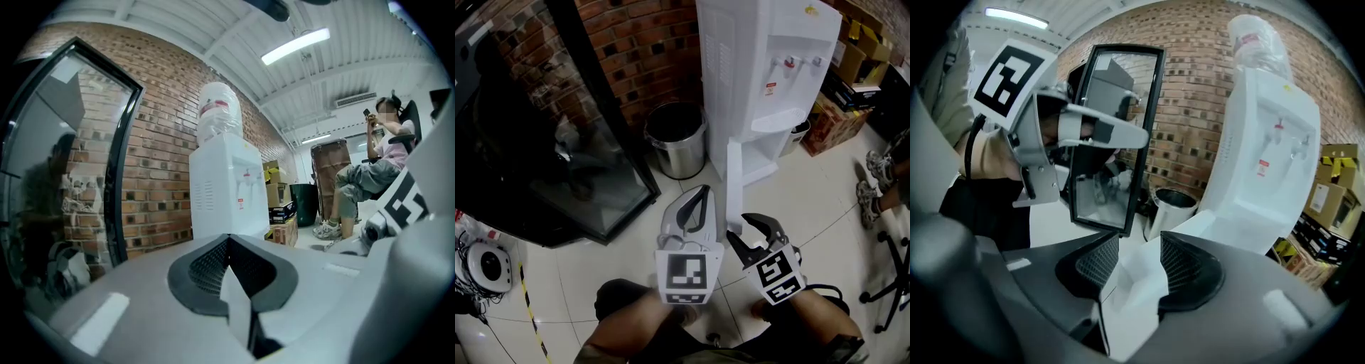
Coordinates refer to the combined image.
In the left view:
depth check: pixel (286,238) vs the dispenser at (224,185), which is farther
pixel (286,238)
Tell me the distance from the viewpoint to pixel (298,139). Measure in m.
3.997 m
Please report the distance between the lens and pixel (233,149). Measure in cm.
39.2 cm
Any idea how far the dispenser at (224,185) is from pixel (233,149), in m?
0.142 m
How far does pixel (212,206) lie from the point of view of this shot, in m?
0.404 m
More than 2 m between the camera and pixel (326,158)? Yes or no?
no
